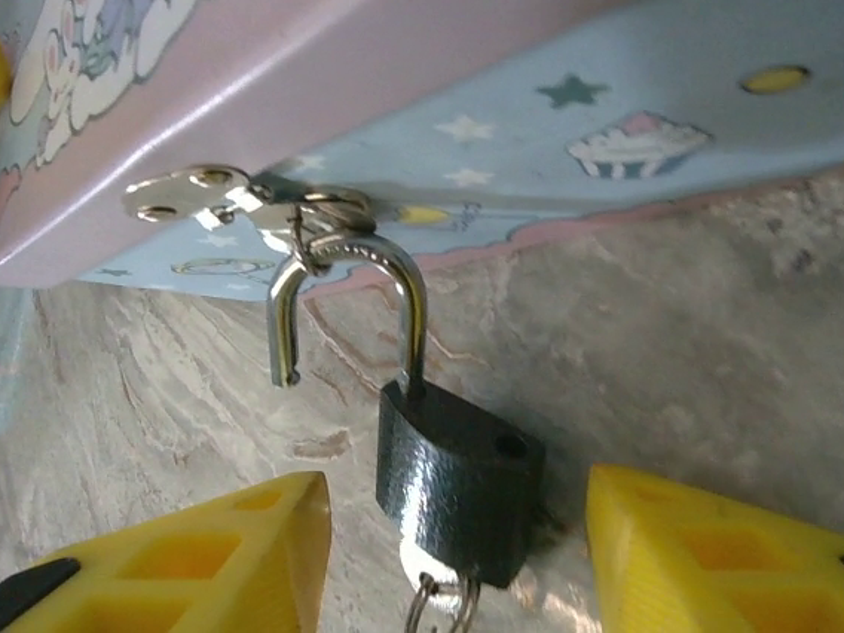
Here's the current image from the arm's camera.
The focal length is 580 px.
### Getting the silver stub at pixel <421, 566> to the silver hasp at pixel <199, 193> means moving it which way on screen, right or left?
left

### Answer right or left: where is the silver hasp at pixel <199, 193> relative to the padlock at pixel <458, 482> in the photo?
left

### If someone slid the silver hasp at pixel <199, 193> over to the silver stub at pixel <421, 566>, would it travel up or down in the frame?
down

